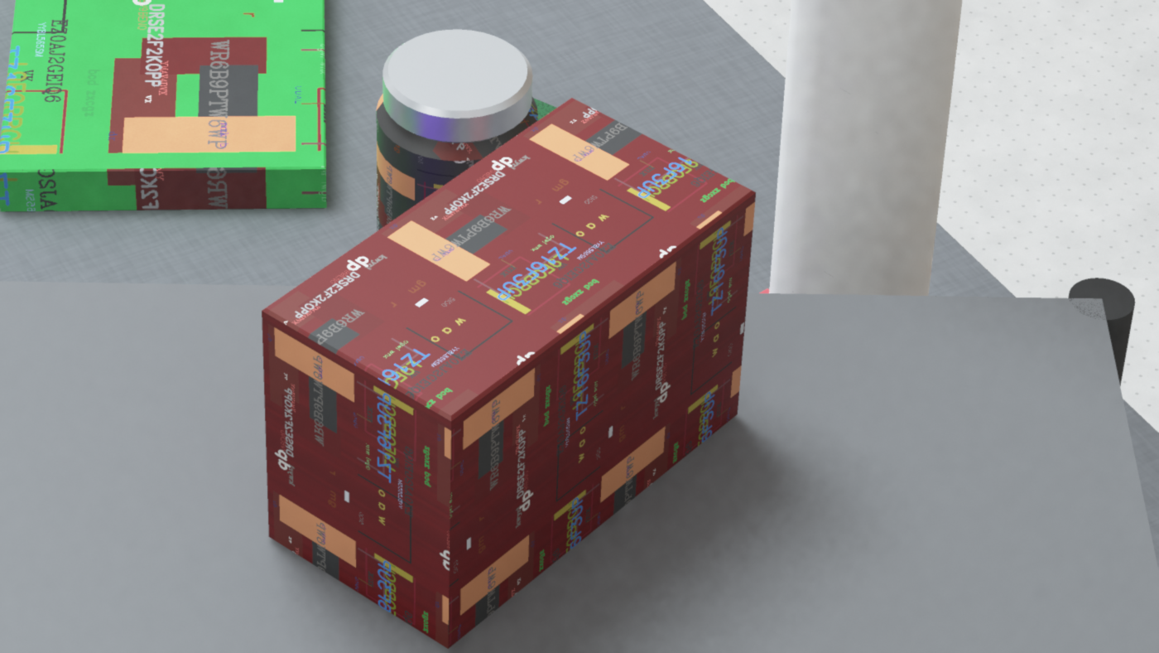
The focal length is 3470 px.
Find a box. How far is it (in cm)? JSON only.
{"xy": [505, 367], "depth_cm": 84.2}
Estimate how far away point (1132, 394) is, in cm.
242.5
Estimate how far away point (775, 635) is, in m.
0.885
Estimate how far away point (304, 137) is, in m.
1.462
